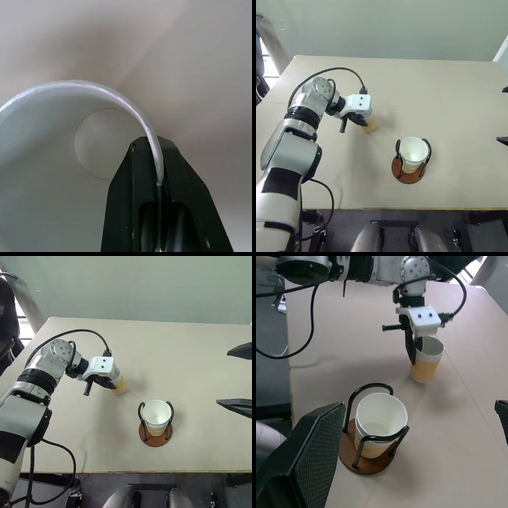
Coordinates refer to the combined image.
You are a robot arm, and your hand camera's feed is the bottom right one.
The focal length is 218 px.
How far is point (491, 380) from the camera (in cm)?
59.4
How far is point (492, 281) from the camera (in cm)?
97.4
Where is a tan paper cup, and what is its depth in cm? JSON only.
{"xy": [427, 361], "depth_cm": 44.4}
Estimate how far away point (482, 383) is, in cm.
57.7
